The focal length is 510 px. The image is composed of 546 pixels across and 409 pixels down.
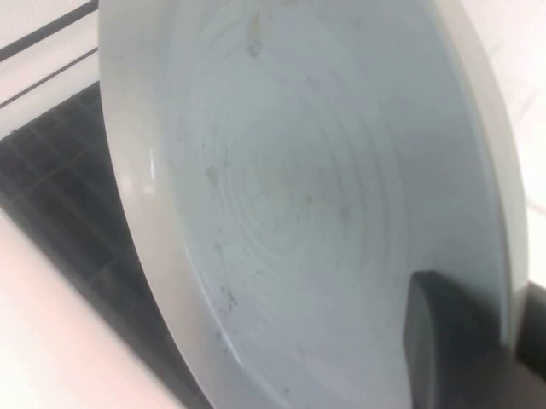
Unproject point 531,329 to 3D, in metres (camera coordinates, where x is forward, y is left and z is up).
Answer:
(0.097, -0.049, -0.022)

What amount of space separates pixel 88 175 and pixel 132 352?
0.192 metres

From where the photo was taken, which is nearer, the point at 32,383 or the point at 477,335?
the point at 477,335

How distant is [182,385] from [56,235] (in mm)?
195

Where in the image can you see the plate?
(281, 196)

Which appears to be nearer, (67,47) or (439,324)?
(439,324)

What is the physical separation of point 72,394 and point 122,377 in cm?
4.6

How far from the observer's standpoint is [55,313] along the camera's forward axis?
50.6 centimetres

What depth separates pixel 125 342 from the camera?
19.15 inches

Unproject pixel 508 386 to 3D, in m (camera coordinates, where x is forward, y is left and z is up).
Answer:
(0.069, -0.032, -0.024)

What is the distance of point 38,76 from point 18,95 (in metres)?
0.028

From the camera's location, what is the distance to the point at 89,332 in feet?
1.633

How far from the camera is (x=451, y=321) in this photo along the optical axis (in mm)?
89

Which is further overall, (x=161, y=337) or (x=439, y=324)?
(x=161, y=337)

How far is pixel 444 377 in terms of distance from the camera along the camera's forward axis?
72mm

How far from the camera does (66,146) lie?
0.564 metres

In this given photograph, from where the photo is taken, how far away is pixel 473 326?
0.286 ft

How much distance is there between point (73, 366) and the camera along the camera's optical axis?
1.581 ft
